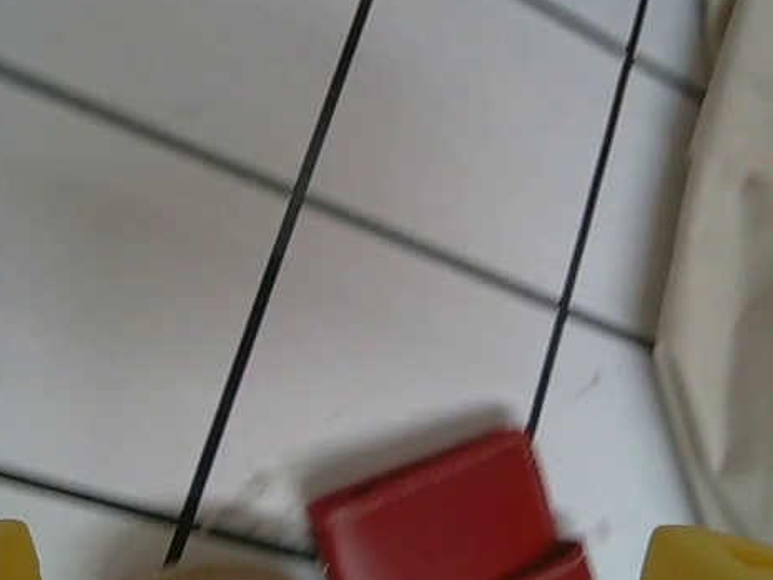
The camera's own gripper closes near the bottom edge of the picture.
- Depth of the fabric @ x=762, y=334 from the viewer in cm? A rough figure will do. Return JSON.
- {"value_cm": 21}
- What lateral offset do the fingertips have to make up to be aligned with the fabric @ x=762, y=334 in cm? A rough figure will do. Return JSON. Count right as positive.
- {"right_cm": 14}
